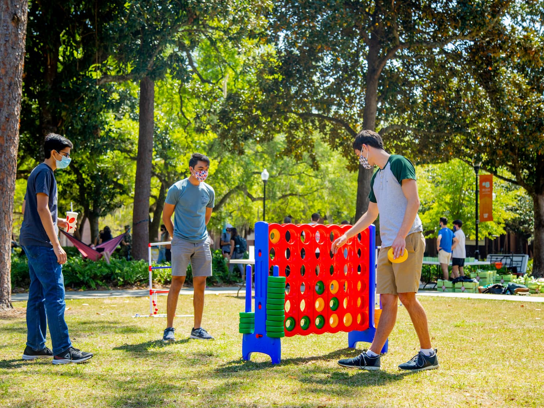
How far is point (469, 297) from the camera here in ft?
42.8

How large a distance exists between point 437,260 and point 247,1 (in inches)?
398

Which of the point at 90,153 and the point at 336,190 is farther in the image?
the point at 336,190

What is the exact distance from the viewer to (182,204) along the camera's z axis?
6780 mm

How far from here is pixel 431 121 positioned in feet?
62.5

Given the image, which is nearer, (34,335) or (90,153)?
(34,335)

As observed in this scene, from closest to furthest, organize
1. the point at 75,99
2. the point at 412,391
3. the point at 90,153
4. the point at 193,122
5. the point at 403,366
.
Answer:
the point at 412,391
the point at 403,366
the point at 75,99
the point at 90,153
the point at 193,122

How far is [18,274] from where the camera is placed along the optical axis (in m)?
13.6

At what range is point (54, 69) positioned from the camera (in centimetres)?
1488

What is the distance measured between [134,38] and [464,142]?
11.2 metres

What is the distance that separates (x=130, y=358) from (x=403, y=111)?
15.9m

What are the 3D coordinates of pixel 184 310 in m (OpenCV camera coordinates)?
(-1.49, 1.82, 9.90)

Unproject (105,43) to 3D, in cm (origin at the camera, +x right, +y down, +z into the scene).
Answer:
(-416, -403, 1453)

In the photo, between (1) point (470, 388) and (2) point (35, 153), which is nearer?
(1) point (470, 388)

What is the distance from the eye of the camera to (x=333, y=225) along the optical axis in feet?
19.7

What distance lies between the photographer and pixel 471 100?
60.7ft

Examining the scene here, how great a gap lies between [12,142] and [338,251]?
18.8 feet

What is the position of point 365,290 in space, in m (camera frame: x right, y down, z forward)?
(1.03, 0.95, 6.37)

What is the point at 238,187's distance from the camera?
3447 centimetres

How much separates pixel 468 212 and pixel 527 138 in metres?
14.9

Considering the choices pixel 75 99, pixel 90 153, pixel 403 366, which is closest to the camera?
pixel 403 366

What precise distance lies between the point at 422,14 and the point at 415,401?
1500 cm

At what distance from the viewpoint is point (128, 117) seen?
993 inches
